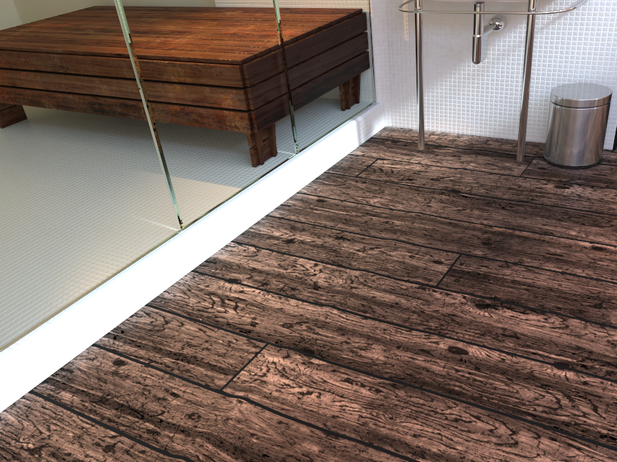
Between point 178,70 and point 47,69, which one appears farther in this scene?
point 178,70

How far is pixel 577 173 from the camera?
2.45 meters

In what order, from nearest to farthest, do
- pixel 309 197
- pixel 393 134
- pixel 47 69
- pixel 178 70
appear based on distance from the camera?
1. pixel 47 69
2. pixel 178 70
3. pixel 309 197
4. pixel 393 134

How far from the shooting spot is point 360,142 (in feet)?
9.62

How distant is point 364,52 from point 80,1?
150 cm

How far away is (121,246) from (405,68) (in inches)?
64.3

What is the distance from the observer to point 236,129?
7.22 ft

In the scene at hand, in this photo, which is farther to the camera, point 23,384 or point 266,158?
point 266,158

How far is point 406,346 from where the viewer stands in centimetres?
167

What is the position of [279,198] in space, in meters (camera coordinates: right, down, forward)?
(-0.11, -0.12, 2.46)

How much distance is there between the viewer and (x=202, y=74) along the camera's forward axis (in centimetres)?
201

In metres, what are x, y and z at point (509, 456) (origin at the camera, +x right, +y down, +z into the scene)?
(0.42, 0.47, 1.33)

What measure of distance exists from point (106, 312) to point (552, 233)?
1.40m

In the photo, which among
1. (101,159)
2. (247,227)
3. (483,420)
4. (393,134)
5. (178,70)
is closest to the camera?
(483,420)

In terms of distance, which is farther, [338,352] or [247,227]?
[247,227]

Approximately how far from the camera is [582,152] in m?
2.45

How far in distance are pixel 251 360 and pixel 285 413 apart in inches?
8.7

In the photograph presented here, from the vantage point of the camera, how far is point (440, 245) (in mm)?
2085

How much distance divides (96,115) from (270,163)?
32.3 inches

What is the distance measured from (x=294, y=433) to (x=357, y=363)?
0.27 meters

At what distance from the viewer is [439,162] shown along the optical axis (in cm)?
268

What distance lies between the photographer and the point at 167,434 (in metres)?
1.49

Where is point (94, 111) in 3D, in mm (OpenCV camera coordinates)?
(-550, -308, 1695)
